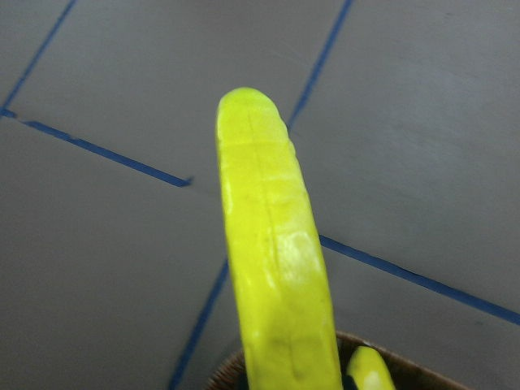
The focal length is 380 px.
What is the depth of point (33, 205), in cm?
47.3
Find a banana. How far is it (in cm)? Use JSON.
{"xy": [279, 275], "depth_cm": 12.2}
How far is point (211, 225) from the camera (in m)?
0.425
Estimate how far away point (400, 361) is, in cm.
31.0
